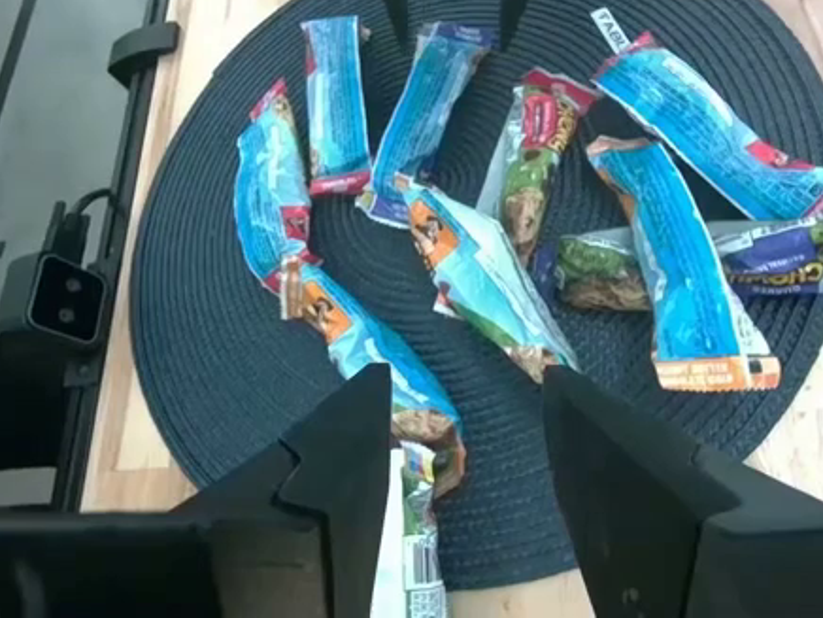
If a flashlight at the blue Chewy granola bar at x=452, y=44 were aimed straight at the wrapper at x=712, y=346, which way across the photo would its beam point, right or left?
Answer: right
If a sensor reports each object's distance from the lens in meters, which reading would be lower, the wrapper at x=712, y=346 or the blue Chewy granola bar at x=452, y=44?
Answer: the wrapper
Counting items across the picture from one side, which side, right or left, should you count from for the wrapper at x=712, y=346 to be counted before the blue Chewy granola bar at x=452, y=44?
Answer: right
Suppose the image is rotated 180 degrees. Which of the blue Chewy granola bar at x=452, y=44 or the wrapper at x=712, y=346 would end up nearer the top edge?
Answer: the wrapper
